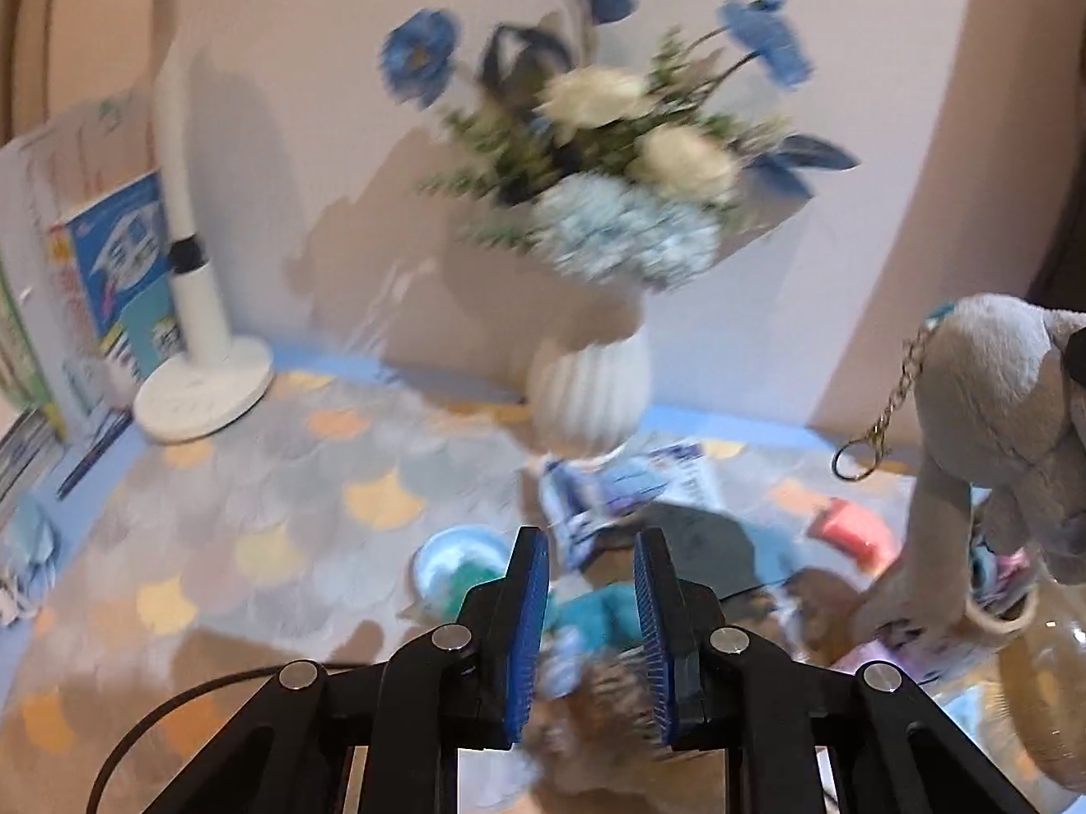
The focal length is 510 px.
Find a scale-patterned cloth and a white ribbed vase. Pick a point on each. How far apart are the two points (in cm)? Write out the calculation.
Scale-patterned cloth: pixel (271, 540), depth ≈ 29.2 cm
White ribbed vase: pixel (591, 373), depth ≈ 34.2 cm
Difference in the image plane ≈ 24.8 cm
Depth difference = 34.2 − 29.2 = 5.0 cm
Distance = √(difference in the image plane² + depth difference²) = √(24.8² + 5.0²) = 25.3 cm
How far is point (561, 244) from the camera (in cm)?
26.7
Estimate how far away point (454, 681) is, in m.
0.07
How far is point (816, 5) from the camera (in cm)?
24.6
